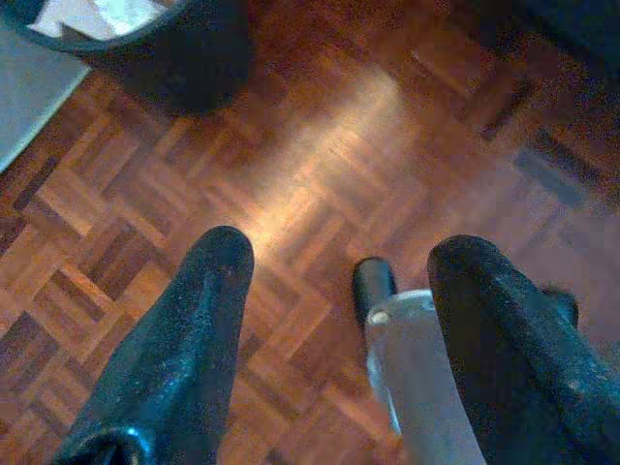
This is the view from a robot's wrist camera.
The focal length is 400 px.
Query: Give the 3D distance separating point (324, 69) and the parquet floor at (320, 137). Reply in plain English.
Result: Somewhere around 5 inches.
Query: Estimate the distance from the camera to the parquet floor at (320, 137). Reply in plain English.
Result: About 26 inches from the camera.
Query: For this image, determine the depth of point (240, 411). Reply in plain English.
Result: 26 inches from the camera.
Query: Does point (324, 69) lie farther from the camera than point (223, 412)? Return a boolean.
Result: true
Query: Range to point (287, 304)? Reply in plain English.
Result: 26 inches from the camera.
